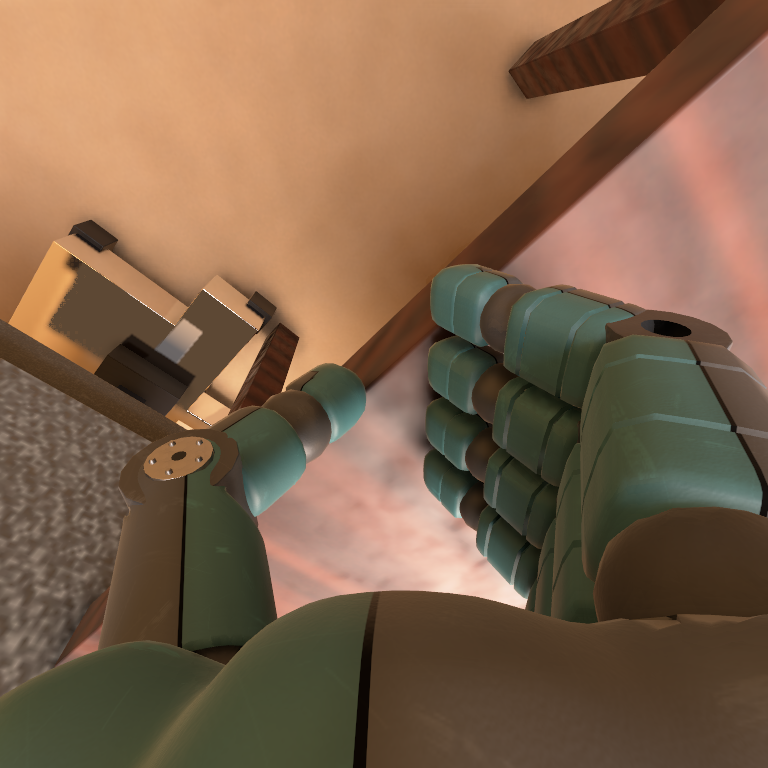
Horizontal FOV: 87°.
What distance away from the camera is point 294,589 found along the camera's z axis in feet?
0.87

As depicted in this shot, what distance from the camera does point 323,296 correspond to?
37.27 inches

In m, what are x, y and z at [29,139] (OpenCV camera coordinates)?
(-0.672, -0.464, 0.764)

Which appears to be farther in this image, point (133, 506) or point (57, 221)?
point (57, 221)

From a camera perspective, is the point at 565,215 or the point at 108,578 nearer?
the point at 565,215

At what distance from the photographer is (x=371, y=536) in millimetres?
240

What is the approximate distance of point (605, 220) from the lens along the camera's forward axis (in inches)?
5.83

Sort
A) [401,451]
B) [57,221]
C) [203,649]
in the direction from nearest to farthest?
[203,649] < [401,451] < [57,221]

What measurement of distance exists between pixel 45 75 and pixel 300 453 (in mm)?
994

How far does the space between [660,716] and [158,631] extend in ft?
0.26

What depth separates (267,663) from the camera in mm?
30

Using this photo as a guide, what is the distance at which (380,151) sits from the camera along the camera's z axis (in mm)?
793

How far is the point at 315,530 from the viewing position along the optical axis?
235 mm

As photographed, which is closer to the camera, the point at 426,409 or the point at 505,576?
the point at 505,576

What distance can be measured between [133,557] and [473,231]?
2.982 feet

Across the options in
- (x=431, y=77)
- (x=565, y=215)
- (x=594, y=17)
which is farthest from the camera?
(x=431, y=77)

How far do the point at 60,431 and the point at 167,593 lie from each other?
46.2 cm

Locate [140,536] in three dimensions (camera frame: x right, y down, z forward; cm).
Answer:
(-5.6, 3.5, 9.3)

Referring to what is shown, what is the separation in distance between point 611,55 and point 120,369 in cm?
94.6

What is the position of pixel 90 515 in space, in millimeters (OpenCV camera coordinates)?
(-290, 130, 398)

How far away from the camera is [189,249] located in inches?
34.66

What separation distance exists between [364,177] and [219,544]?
85.6 centimetres

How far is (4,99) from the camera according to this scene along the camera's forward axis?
2.396ft
